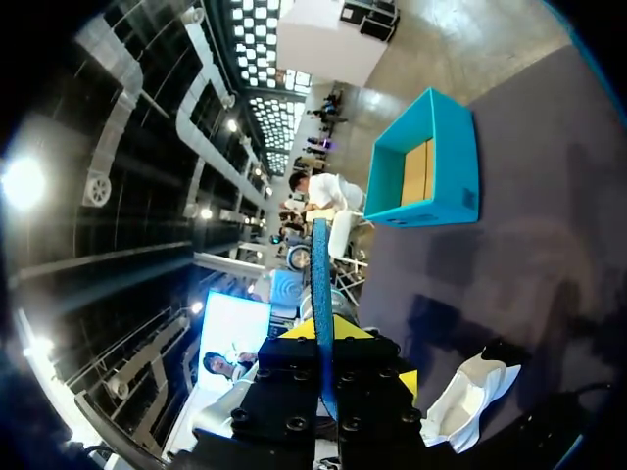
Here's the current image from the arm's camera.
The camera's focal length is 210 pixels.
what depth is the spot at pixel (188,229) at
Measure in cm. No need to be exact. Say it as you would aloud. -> Five hundred thirty-one centimetres
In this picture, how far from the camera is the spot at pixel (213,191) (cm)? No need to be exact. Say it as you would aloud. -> Six hundred six centimetres
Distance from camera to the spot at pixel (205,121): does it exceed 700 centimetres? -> No
